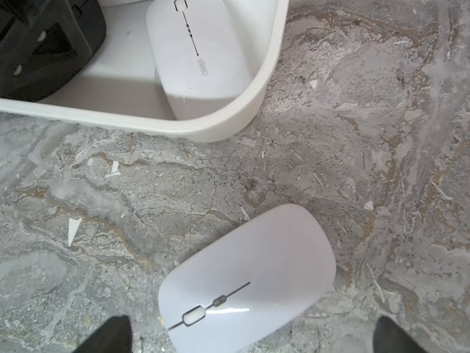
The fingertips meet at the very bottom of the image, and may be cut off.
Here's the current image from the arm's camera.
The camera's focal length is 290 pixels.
The sideways correction needed to align the end effector with the long white mouse @ column 204, row 72 is 0.032 m to the left.
Projected onto the approach axis, the distance from the fingertips to the long white mouse @ column 204, row 72 comes to 0.126 m.
